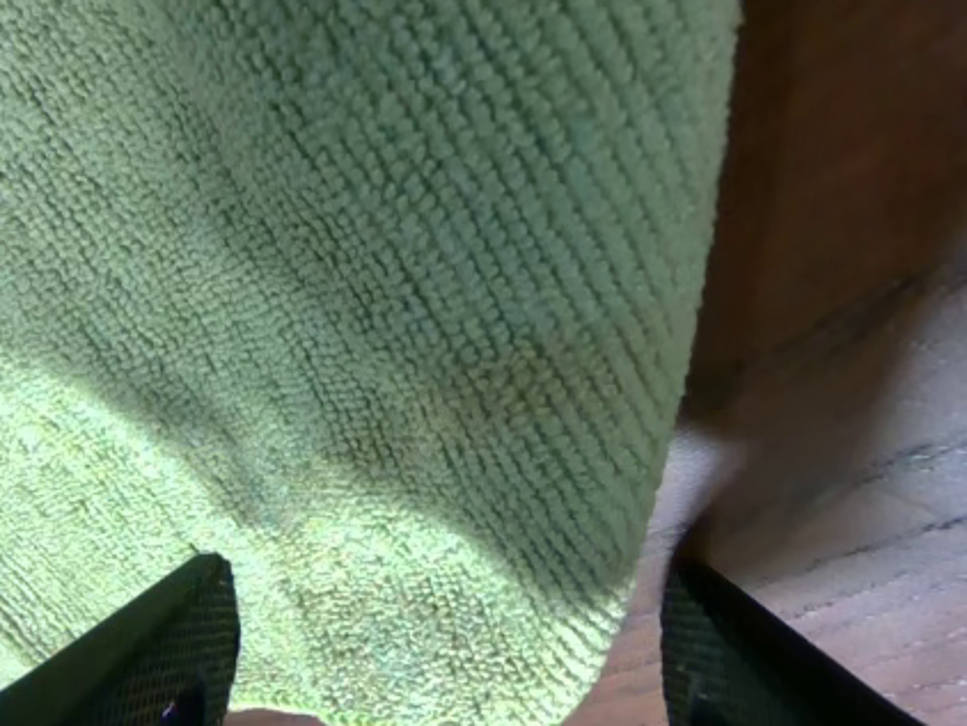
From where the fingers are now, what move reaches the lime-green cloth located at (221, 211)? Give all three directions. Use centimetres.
The end effector reaches the lime-green cloth located at (221, 211) with its fingertips after moving 2.4 cm to the left, 5.1 cm up and 0.5 cm forward.
